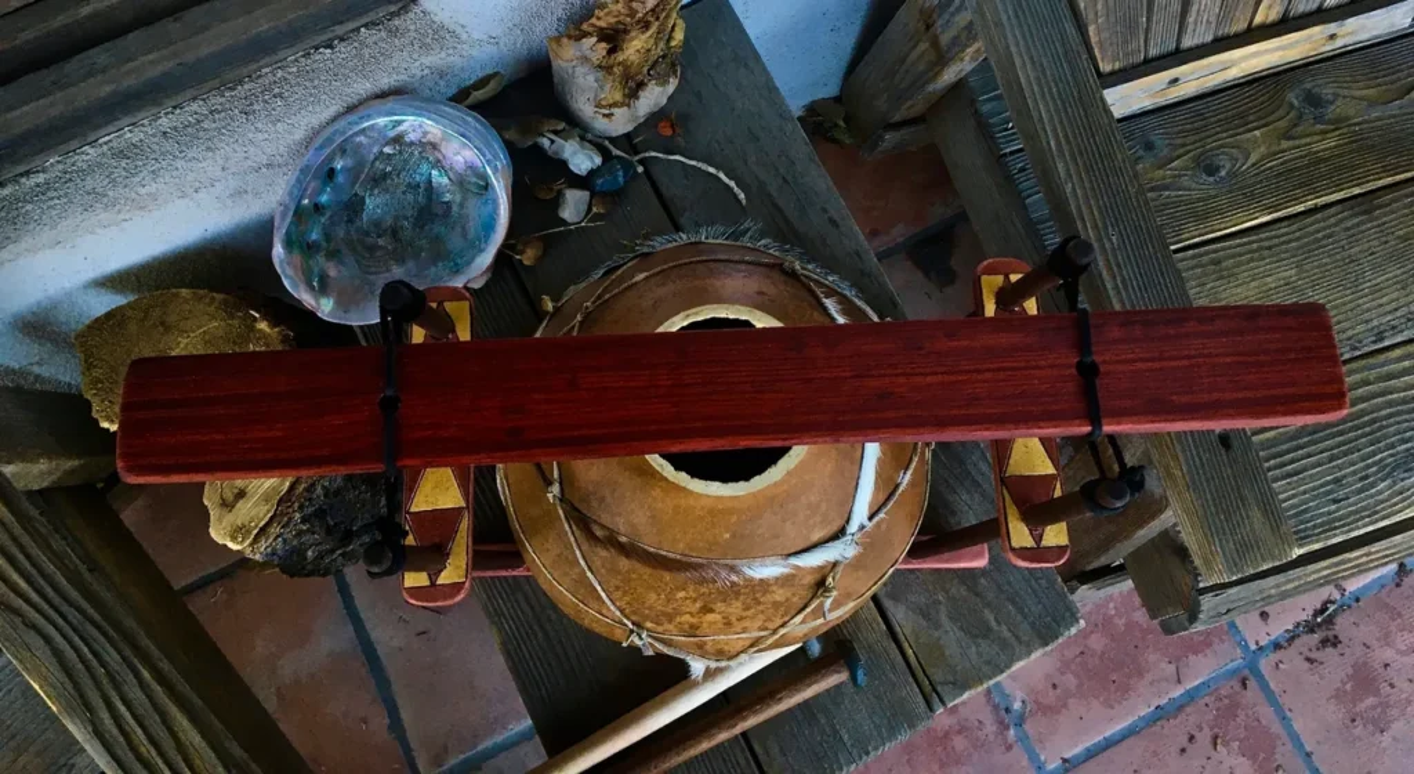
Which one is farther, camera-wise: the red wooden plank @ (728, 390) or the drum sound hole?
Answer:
The drum sound hole.
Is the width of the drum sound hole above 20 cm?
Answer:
No.
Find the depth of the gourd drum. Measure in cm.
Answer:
58 cm.
